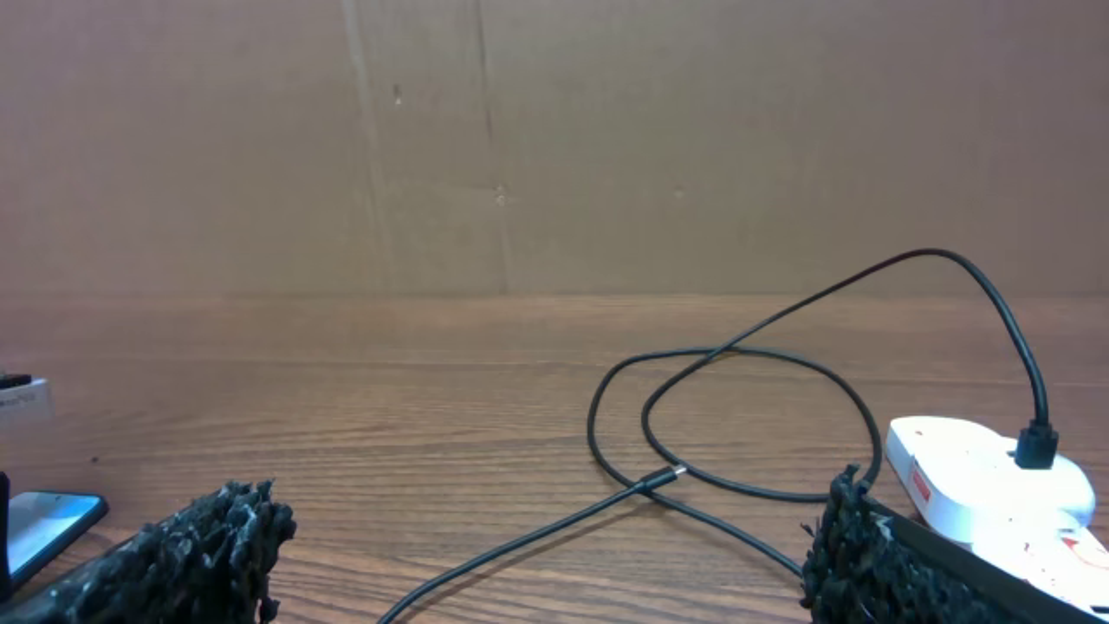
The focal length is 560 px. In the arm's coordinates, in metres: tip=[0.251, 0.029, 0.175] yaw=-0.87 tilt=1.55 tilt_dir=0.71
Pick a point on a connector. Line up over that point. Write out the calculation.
Connector: pixel (1037, 442)
Where the gripper would land: below the picture
Offset right in the picture ≈ 0.221 m
Offset up in the picture ≈ 0.142 m
Picture right, in the arm's axes = (cos(yaw), sin(yaw)) = (cos(-0.87), sin(-0.87)) = (0.645, -0.764)
Picture up, in the arm's axes = (-sin(yaw), cos(yaw)) = (0.764, 0.645)
Move = offset right × picture right + offset up × picture up = 0.221 × (0.645, -0.764) + 0.142 × (0.764, 0.645) = (0.251, -0.077) m
New position = tip + move = (0.251, 0.029) + (0.251, -0.077) = (0.502, -0.048) m
Length of the move = √(0.251² + (-0.077)²) = 0.263 m
Lined up already (within 0.02 m)? 0.263 ≥ 0.02, so no
